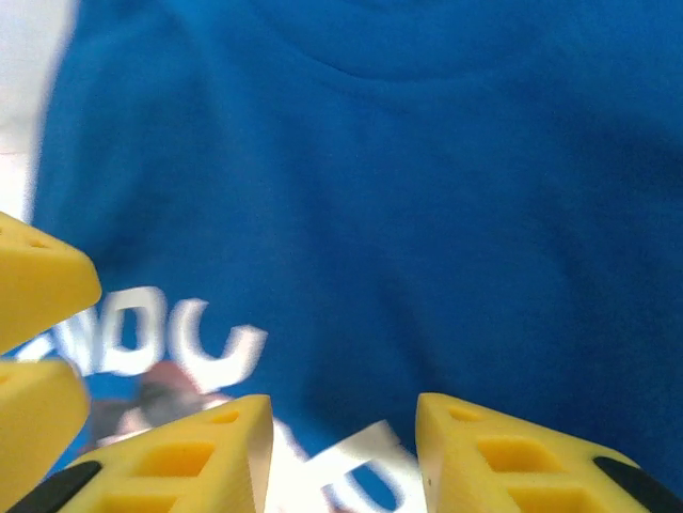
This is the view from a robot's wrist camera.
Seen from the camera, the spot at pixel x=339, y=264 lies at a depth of 0.11 m.
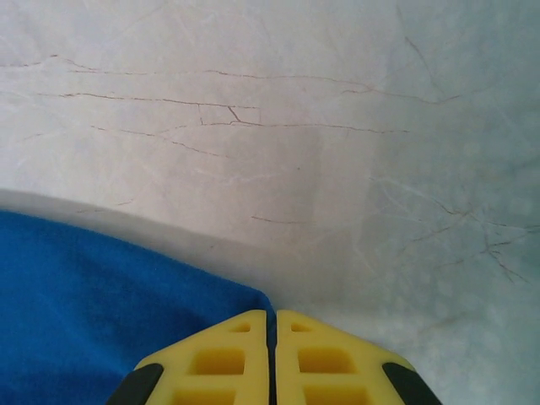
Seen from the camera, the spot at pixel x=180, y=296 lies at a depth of 0.10 m.
